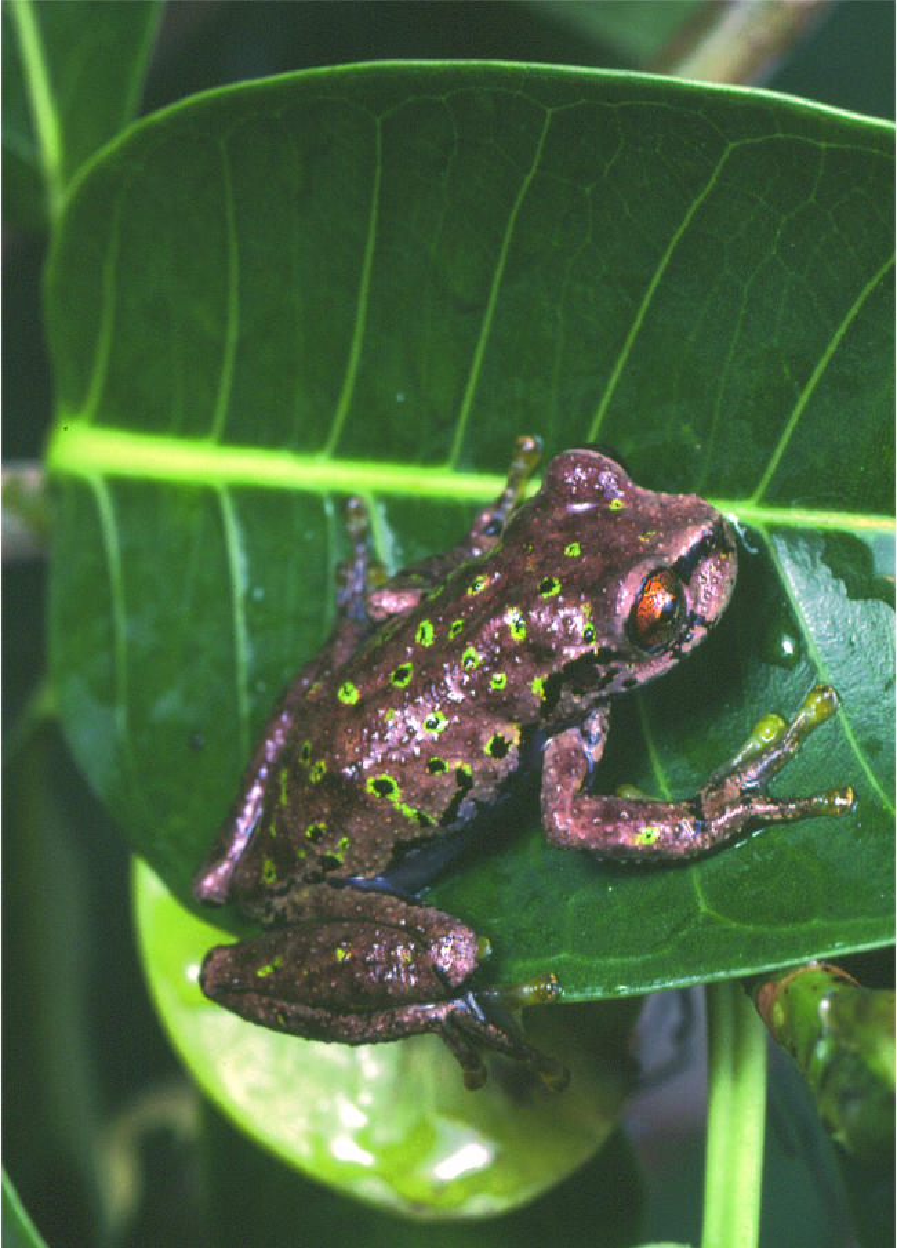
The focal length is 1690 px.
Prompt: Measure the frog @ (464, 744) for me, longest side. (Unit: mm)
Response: 32 millimeters

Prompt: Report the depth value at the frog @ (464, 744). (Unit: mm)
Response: 78 millimeters

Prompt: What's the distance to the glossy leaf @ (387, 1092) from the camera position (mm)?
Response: 82 millimeters

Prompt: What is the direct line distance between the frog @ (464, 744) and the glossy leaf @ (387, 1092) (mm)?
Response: 18 millimeters

